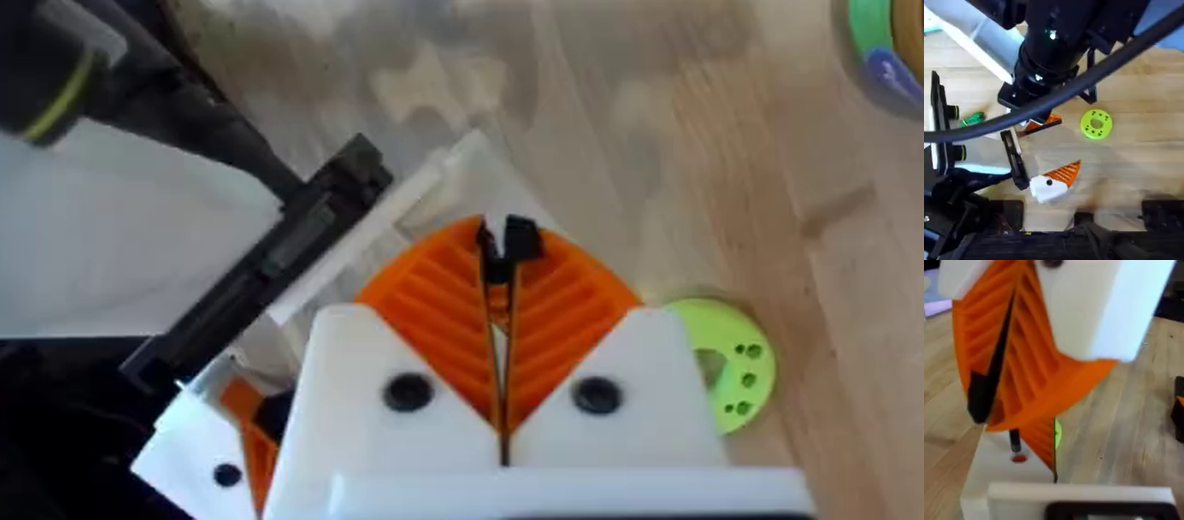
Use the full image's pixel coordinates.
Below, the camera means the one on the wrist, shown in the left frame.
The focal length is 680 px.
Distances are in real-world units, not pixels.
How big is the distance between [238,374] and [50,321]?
0.100 m

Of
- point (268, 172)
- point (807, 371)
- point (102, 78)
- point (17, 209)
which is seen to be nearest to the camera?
point (102, 78)

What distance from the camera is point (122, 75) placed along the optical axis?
0.217 m

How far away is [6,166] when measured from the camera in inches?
5.30

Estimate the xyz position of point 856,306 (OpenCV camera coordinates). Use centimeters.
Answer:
(24.7, 2.9, 41.5)

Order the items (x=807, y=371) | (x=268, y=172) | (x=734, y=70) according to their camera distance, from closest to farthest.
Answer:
(x=268, y=172)
(x=734, y=70)
(x=807, y=371)

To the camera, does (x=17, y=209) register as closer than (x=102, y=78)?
No

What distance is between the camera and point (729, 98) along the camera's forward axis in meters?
0.384

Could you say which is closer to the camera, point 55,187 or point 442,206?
point 55,187

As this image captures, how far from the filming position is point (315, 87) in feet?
1.292

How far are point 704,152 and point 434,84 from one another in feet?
0.538

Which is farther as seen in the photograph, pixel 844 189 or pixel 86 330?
pixel 844 189

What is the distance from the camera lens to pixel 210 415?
254 mm

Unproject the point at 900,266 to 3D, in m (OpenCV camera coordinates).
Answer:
(0.271, 0.004, 0.407)

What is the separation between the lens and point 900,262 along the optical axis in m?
0.406

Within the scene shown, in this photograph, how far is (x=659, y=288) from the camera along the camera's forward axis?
0.417 metres

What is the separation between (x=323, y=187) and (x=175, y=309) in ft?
0.198

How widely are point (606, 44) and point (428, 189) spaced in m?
0.215

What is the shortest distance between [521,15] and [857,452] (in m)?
0.357

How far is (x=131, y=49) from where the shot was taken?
8.78 inches

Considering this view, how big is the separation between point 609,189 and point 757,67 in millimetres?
109

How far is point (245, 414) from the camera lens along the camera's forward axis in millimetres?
261

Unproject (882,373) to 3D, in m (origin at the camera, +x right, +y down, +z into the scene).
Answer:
(0.270, 0.073, 0.427)
